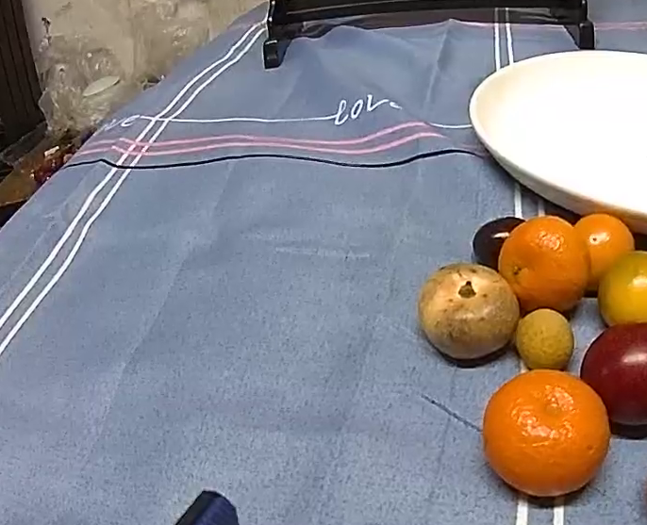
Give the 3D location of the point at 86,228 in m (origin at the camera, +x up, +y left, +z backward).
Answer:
(0.028, 0.174, -0.397)

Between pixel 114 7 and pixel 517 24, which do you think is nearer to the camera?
pixel 517 24

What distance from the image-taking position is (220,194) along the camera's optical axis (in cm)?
39.2

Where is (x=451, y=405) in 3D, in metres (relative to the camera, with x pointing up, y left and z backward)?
(-0.058, -0.051, -0.227)

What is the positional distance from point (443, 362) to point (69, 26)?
5.265ft

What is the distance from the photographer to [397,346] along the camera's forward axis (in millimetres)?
258

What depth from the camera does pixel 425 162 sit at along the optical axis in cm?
37.1

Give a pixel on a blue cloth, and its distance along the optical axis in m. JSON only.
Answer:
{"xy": [248, 316], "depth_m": 0.294}

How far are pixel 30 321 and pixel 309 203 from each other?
19.2cm

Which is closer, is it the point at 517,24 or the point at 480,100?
the point at 480,100

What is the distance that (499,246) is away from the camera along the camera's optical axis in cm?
27.6

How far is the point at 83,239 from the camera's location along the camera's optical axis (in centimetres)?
38.9

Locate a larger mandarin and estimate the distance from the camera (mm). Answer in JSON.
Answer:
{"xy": [547, 434], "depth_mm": 172}

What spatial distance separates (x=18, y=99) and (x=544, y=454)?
160.0 centimetres

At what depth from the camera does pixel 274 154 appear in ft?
1.376

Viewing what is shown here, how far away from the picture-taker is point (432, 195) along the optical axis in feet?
1.137

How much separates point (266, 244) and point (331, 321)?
3.17 inches

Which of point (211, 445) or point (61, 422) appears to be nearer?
point (211, 445)

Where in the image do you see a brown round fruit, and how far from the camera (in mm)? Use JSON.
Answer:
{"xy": [470, 311], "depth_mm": 233}

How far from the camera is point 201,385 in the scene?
0.263 meters
